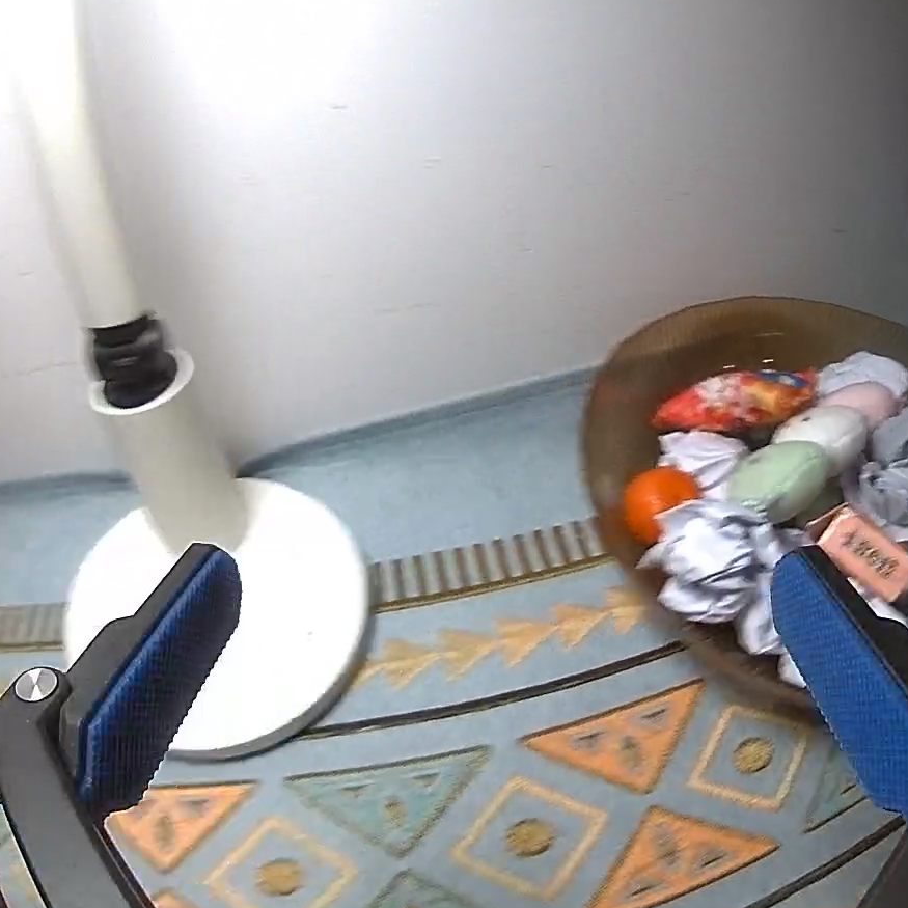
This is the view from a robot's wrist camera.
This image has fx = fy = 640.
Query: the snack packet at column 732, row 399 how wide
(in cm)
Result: approx. 3.1 centimeters
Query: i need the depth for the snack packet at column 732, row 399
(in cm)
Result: approx. 28.8 centimeters
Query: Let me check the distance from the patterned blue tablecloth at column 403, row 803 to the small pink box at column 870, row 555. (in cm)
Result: approx. 20.0 centimeters
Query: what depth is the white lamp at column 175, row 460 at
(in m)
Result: approx. 0.207 meters
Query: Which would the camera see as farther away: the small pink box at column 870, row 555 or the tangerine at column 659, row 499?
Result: the tangerine
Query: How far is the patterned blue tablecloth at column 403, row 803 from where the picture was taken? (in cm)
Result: approx. 20.0 centimeters
